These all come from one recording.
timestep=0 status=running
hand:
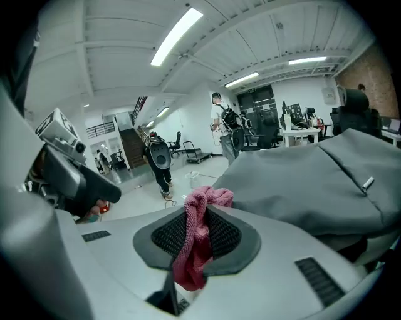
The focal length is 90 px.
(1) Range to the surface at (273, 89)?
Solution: It's about 3.15 m away.
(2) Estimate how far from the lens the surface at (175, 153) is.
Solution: Close to 4.97 m.
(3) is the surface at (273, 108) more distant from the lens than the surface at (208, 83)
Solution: Yes.
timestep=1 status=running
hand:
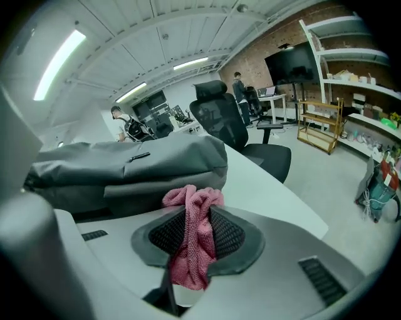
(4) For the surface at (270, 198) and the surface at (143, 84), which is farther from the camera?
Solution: The farther one is the surface at (143, 84).
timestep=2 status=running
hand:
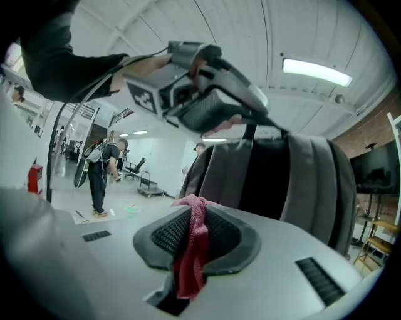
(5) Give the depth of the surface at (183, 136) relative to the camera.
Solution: About 3.73 m from the camera.
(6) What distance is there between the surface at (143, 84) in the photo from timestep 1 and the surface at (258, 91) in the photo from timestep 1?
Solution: About 3.71 m.
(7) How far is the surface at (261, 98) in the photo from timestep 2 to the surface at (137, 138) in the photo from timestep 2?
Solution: That's roughly 6.31 m.
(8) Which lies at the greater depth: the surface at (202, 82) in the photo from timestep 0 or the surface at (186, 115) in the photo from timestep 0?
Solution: The surface at (186, 115) in the photo from timestep 0 is further away.
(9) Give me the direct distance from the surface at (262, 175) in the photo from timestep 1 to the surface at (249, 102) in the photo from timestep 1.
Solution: Looks like 2.87 m.
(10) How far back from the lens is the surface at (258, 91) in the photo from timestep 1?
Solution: 2.42 m from the camera.
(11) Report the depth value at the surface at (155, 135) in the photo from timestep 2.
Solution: Close to 4.46 m.
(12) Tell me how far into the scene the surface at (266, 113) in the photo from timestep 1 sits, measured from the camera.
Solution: Roughly 2.46 m.
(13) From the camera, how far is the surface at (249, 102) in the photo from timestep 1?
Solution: The surface at (249, 102) in the photo from timestep 1 sits about 2.23 m away.
